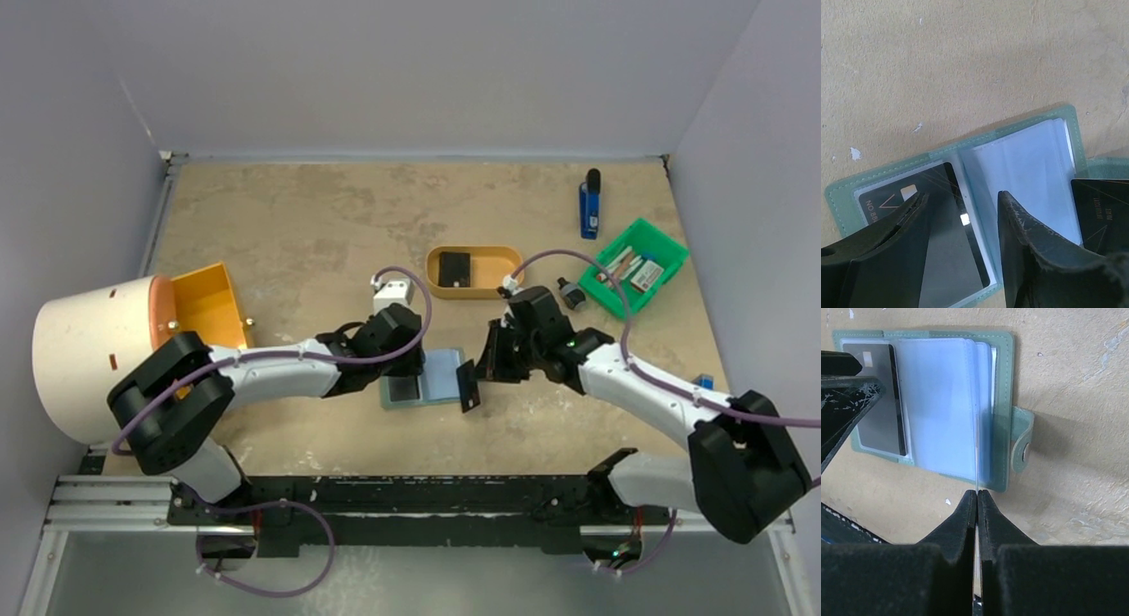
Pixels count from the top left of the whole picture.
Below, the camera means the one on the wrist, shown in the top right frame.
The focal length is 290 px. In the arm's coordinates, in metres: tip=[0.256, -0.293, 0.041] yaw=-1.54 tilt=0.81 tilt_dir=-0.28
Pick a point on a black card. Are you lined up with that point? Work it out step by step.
Black card: at (1119, 210)
Going straight down, the gripper lands at: (953, 189)
Gap right in the image ≈ 0.097 m
Gap up in the image ≈ -0.013 m
Image right, in the arm's axes = (cos(yaw), sin(yaw)) = (cos(-1.54), sin(-1.54)) = (0.031, -1.000)
Image up, in the arm's axes = (-sin(yaw), cos(yaw)) = (1.000, 0.031)
Move = gap right * image right + gap up * image up = 0.097 * (0.031, -1.000) + (-0.013) * (1.000, 0.031) = (-0.010, -0.097) m
New position = tip + move = (0.256, -0.293) + (-0.010, -0.097) = (0.246, -0.390) m
Length of the move = sqrt((-0.010)^2 + (-0.097)^2) = 0.098 m
Lined up (within 0.02 m)? 0.098 >= 0.02, so no
